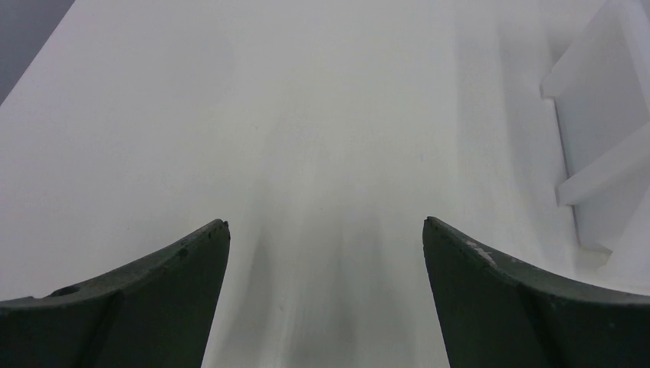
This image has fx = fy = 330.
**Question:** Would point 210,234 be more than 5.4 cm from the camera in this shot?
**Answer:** yep

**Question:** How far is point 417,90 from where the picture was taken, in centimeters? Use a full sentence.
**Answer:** The range from the camera to point 417,90 is 24.8 cm.

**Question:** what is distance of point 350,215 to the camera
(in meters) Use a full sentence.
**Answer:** Point 350,215 has a depth from the camera of 0.204 m.

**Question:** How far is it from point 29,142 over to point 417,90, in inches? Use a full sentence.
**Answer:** The segment joining point 29,142 and point 417,90 has a length of 11.0 in.

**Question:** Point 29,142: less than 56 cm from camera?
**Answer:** yep

